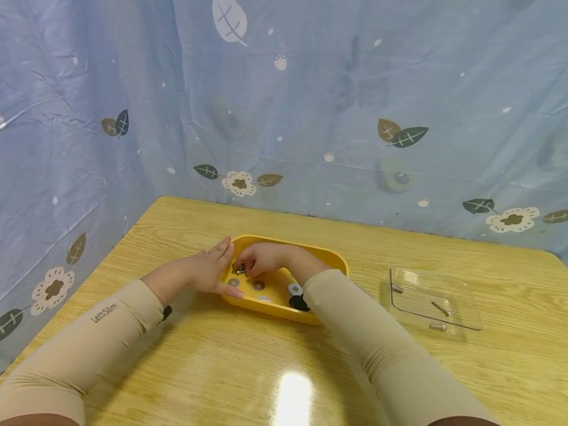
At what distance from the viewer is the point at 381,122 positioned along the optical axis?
1.794 ft

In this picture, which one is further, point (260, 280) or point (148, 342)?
point (260, 280)

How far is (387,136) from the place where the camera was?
1.839 feet

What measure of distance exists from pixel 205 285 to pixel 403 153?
1.550 feet

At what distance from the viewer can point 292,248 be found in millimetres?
488

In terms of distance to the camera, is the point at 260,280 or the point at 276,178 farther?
the point at 276,178

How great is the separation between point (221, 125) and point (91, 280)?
455mm

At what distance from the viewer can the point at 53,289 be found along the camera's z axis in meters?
0.438

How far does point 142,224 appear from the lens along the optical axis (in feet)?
2.199

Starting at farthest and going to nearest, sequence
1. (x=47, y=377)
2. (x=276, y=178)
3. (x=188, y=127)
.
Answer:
(x=276, y=178) > (x=188, y=127) > (x=47, y=377)

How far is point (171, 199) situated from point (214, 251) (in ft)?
1.085

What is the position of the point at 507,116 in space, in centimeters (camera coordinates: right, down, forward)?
(37.0, -18.0, 51.5)

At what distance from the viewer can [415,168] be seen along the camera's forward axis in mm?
607

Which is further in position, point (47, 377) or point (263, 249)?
point (263, 249)

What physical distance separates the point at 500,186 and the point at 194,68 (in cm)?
66.3

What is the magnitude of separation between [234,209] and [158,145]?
10.49 inches

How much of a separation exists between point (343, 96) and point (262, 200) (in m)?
0.335

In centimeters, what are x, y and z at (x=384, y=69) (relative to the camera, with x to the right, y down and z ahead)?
(16.4, -26.3, 48.3)

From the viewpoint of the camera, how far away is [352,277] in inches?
23.79

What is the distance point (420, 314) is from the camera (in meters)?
0.549

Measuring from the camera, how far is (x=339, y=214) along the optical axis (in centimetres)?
72.9

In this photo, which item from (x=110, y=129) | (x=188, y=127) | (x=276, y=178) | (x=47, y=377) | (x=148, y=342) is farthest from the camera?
(x=276, y=178)

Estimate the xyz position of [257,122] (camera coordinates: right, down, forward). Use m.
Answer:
(-0.058, -0.210, 0.578)
